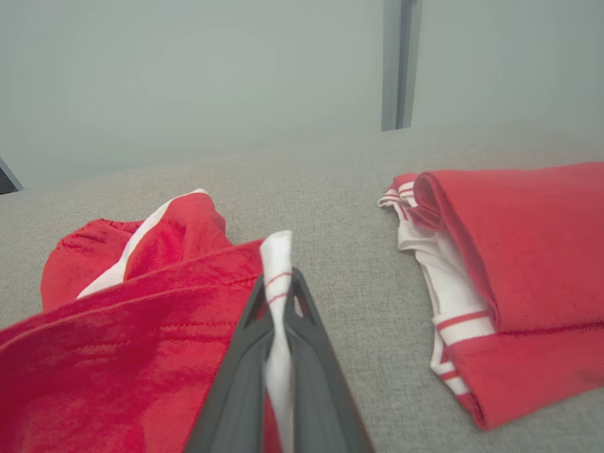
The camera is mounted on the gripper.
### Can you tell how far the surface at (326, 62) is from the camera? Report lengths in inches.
About 25.6in.

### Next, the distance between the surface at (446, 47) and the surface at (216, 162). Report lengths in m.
About 0.524m.

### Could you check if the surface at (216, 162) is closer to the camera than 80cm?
Yes.

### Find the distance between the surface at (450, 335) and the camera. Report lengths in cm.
About 15.9cm.

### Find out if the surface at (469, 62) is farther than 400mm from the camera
Yes.

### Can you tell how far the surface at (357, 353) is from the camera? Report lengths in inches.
About 6.6in.

